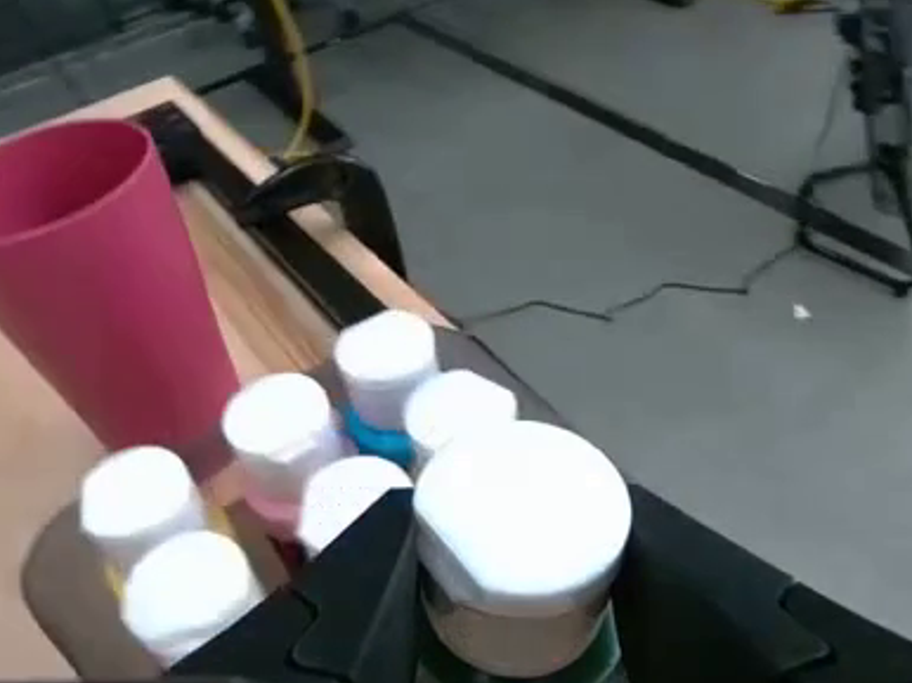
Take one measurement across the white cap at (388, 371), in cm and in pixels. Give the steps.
True span ~ 2.6 cm
Opposite edges: (346, 388), (436, 352)
Span in the image = sqrt((436 - 346)**2 + (388 - 352)**2) = 97 px
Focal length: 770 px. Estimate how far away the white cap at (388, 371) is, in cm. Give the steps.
Distance from the camera = focal length * true span / span in the image = 770 * 2.6 / 97 = 20.6 cm
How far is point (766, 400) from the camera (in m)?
1.420
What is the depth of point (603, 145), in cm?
213.7
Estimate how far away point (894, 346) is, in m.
1.468
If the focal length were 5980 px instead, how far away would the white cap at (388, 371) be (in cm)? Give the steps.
Distance from the camera = focal length * true span / span in the image = 5980 * 2.6 / 97 = 160.3 cm
